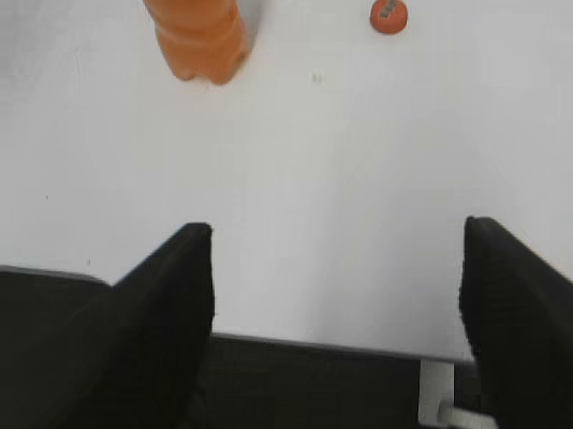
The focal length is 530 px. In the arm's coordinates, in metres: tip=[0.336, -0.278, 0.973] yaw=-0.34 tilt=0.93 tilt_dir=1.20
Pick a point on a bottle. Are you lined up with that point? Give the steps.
Bottle: pixel (192, 11)
Spot straight below the gripper: (320, 372)
Error right in the image ≈ -0.079 m
Error up in the image ≈ 0.191 m
Image right, in the arm's axes = (cos(yaw), sin(yaw)) = (cos(-0.34), sin(-0.34)) = (0.943, -0.333)
Image up, in the arm's axes = (-sin(yaw), cos(yaw)) = (0.333, 0.943)
Move = error right · image right + error up · image up = -0.079 · (0.943, -0.333) + 0.191 · (0.333, 0.943) = (-0.011, 0.206) m
New position = tip + move = (0.336, -0.278) + (-0.011, 0.206) = (0.325, -0.072) m
Length of the move = √((-0.011)² + 0.206²) = 0.206 m
Lined up (within 0.02 m)? 0.206 ≥ 0.02, so no
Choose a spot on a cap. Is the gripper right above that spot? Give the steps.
Cap: pixel (387, 15)
Spot straight below the gripper: (320, 372)
Error right in the image ≈ 0.049 m
Error up in the image ≈ 0.249 m
Image right, in the arm's axes = (cos(yaw), sin(yaw)) = (cos(-0.34), sin(-0.34)) = (0.943, -0.333)
Image up, in the arm's axes = (-sin(yaw), cos(yaw)) = (0.333, 0.943)
Move = error right · image right + error up · image up = 0.049 · (0.943, -0.333) + 0.249 · (0.333, 0.943) = (0.129, 0.218) m
New position = tip + move = (0.336, -0.278) + (0.129, 0.218) = (0.465, -0.060) m
Length of the move = √(0.129² + 0.218²) = 0.253 m
Lined up (within 0.02 m)? 0.253 ≥ 0.02, so no
